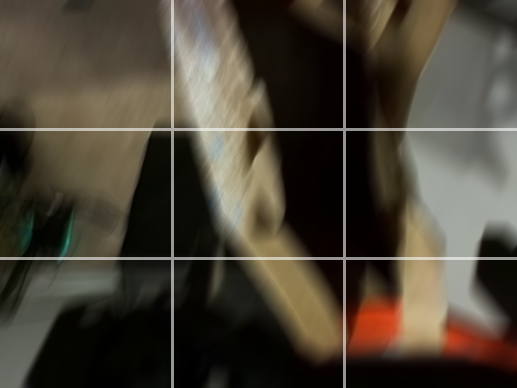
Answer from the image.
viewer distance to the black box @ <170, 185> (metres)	1.4
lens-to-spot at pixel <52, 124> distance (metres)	1.7
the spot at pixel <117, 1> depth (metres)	1.5
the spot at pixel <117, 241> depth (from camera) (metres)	2.0
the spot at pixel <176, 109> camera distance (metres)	1.7
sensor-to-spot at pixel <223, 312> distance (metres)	0.1
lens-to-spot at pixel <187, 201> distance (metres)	1.3
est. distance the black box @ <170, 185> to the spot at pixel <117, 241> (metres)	0.7
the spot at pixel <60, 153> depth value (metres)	1.8
